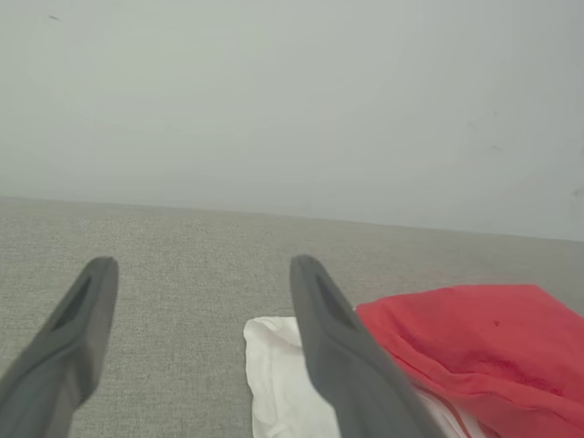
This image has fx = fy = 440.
Input: Estimate the camera's range to the spot at (217, 169). In mm, please. No need to be exact.
Output: The z-distance from the camera to the spot at (217, 169) is 630 millimeters.
Input: farther from camera: the spot at (268, 27) than the spot at (489, 228)? True or false?
Output: False.
Input: i need the depth for the spot at (106, 391)
In mm, please. No need to be exact.
Output: Looking through the camera, the spot at (106, 391) is about 225 millimeters away.
